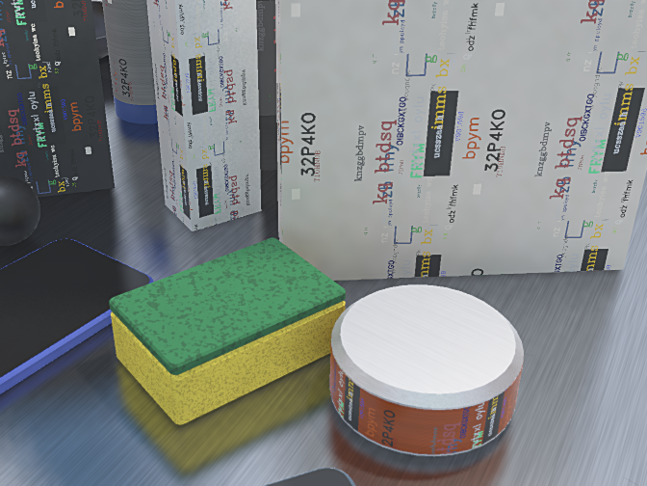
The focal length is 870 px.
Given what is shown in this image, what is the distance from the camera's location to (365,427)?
368 mm

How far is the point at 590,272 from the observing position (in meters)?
0.49

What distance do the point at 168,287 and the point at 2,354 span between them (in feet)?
0.27

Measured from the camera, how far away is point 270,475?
0.36 meters

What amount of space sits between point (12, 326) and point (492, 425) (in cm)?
23.4

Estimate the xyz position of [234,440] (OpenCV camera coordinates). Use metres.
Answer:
(-0.038, 0.085, 0.375)

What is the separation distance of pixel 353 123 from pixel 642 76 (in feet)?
0.48

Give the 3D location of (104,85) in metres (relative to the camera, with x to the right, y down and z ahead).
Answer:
(-0.178, -0.128, 0.710)

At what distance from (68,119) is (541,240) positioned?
0.948 ft

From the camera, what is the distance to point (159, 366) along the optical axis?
373mm

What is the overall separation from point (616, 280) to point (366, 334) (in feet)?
0.58

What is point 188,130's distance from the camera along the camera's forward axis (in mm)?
485

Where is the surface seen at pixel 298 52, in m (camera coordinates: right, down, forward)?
(-0.011, -0.089, 0.407)

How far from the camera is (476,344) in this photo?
0.38 meters

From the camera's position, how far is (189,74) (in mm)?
469

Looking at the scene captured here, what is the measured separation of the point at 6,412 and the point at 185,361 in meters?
0.09

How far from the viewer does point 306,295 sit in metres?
0.41

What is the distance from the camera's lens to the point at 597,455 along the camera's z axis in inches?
14.57
